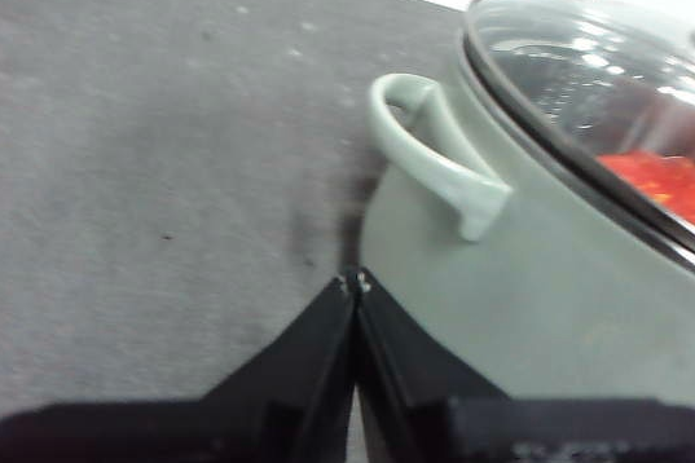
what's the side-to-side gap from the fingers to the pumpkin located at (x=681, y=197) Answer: right by 5.4 inches
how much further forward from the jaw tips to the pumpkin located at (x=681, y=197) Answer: 4.4 inches
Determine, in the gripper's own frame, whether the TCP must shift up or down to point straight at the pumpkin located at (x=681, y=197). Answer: down
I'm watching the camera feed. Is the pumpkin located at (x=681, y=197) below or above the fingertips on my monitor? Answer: above
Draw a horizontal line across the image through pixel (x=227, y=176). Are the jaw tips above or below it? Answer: below
